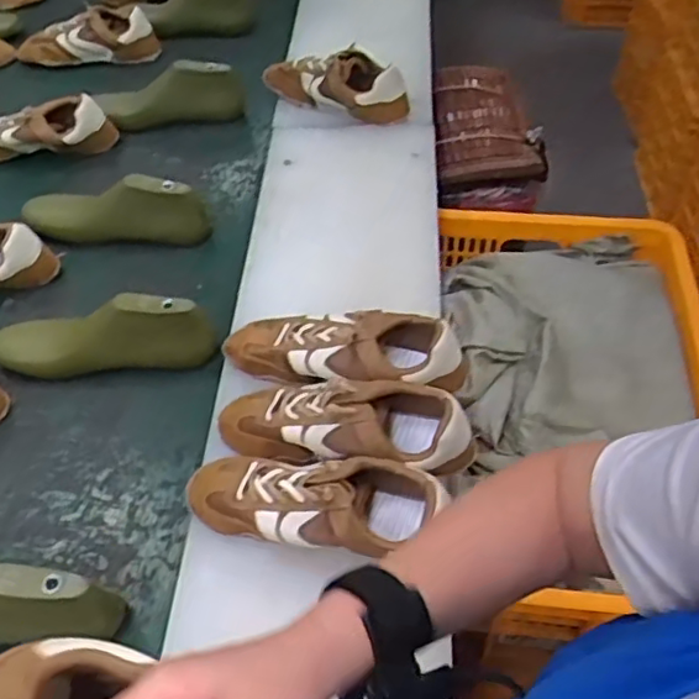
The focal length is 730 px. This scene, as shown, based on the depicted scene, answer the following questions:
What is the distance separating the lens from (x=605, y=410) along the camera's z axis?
0.890 metres

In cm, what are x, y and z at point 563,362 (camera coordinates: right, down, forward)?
(26.6, 1.6, 90.8)

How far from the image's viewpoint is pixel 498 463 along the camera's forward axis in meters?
0.835

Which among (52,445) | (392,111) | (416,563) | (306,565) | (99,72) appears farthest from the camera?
(99,72)

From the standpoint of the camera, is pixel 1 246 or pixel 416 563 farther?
pixel 1 246

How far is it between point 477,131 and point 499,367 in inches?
25.88

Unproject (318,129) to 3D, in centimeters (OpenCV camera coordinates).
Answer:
(-4.9, -34.1, 113.1)

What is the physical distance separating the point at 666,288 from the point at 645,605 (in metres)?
0.834

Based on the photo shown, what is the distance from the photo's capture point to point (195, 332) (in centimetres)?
84.7

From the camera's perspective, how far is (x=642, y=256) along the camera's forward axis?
1139mm

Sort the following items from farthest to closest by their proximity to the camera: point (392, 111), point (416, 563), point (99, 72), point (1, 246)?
point (99, 72) > point (392, 111) > point (1, 246) > point (416, 563)

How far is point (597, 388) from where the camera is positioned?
2.979 ft

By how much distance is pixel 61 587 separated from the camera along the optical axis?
2.027 ft

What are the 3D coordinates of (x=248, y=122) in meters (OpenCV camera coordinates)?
(-0.173, -0.389, 1.254)

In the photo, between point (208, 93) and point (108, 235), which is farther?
point (208, 93)

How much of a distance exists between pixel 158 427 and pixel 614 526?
0.577 m

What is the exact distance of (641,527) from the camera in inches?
13.71

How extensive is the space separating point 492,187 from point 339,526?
0.919 m

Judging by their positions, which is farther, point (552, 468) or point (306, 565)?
point (306, 565)

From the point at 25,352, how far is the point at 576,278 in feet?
2.461

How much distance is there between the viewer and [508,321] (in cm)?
92.9

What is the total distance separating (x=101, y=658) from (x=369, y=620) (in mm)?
126

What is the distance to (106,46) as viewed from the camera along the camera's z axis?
1356 mm
